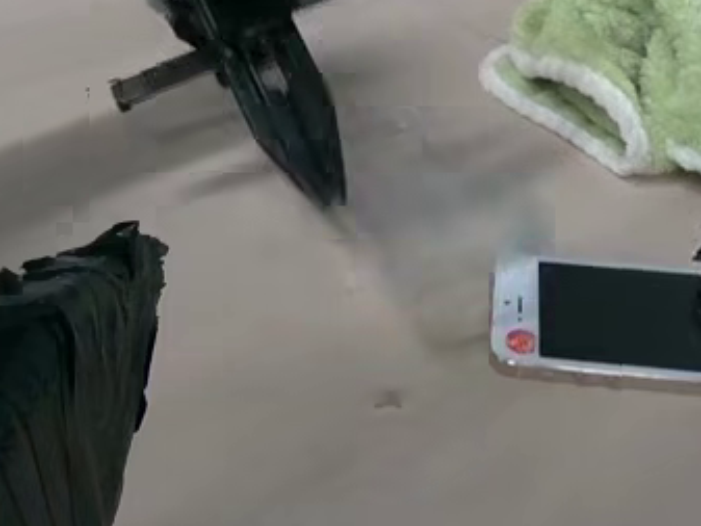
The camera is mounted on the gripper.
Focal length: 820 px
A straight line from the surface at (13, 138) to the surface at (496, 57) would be 24.3 centimeters long.
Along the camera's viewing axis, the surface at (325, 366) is 26.8 centimeters out.
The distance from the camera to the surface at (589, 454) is 23.4 centimeters.
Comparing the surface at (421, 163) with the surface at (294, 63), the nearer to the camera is the surface at (294, 63).
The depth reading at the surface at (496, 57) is 41.7 centimeters.
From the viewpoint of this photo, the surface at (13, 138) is 38.5 centimeters away.
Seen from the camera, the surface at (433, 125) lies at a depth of 37.9 centimeters.
